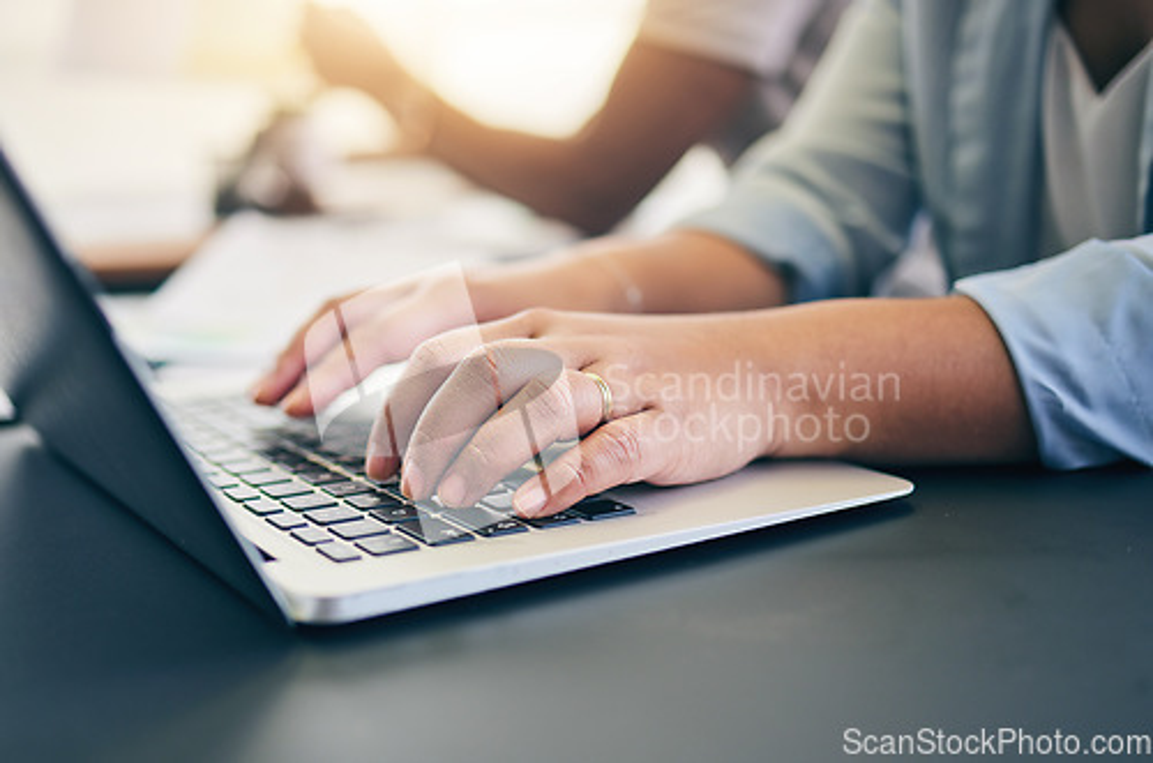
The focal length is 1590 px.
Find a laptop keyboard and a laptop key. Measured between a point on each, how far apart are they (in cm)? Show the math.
Laptop keyboard: at (340, 487), depth ≈ 63.0 cm
Laptop key: at (483, 522), depth ≈ 57.9 cm
Difference across the image ≈ 6.0 cm
Depth difference = 63.0 − 57.9 = 5.1 cm
Distance = √(difference across the image² + depth difference²) = √(6.0² + 5.1²) = 7.9 cm
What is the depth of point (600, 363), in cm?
65.2
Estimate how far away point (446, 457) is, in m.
0.600
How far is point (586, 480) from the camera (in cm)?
59.6
